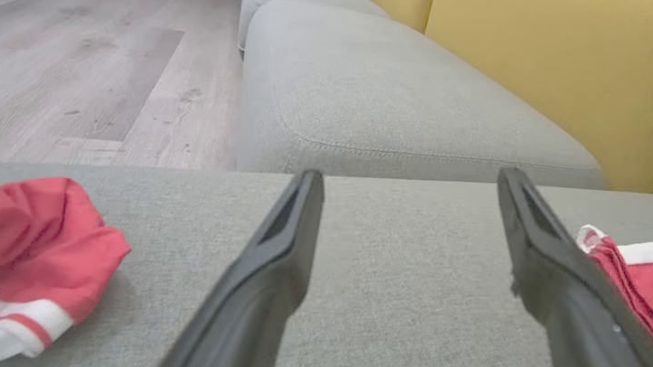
What depth does the camera see the yellow backrest at column 624, row 65 at in cm?
Answer: 68.7
How far is the yellow backrest at column 624, row 65 located from the point at column 531, row 346 in cm?
Answer: 68.2
Does the point at column 46, row 315 or the point at column 47, row 194 sit farther from the camera?
Answer: point at column 47, row 194
